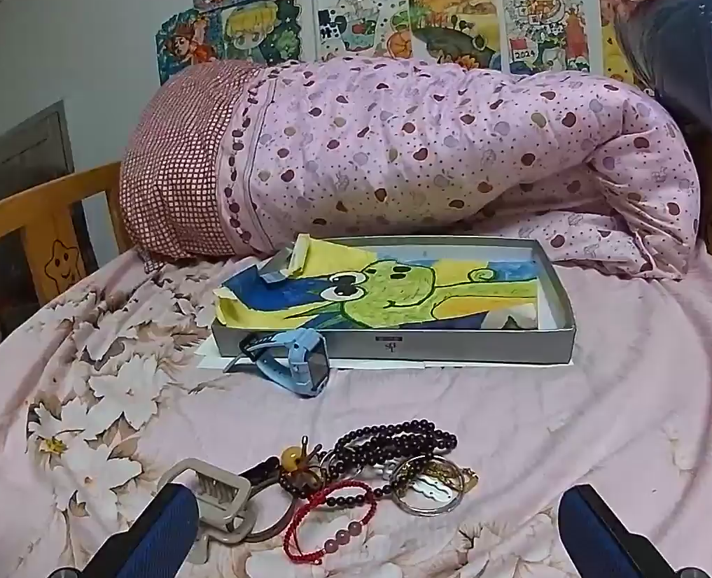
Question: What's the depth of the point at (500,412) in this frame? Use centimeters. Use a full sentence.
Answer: In this image, the depth of the point at (500,412) is roughly 29.5 cm.

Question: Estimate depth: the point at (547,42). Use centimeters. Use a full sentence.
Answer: In camera coordinates, the point at (547,42) has a depth of 105.1 cm.

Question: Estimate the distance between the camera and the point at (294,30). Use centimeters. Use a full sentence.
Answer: The point at (294,30) lies at roughly 113.5 cm from the camera.

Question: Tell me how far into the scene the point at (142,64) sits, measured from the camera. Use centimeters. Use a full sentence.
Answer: In this image, the depth of the point at (142,64) is roughly 120.8 cm.

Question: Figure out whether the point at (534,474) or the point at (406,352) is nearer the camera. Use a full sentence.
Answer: Depth-wise, of the point at (406,352) and the point at (534,474), the nearer is the point at (534,474).

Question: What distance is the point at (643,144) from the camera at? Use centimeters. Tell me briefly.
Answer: The scene depth at the point at (643,144) is 43.3 cm.

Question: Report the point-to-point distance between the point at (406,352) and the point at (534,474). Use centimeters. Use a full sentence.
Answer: Measured point to point, the point at (406,352) and the point at (534,474) are 16.7 cm apart.

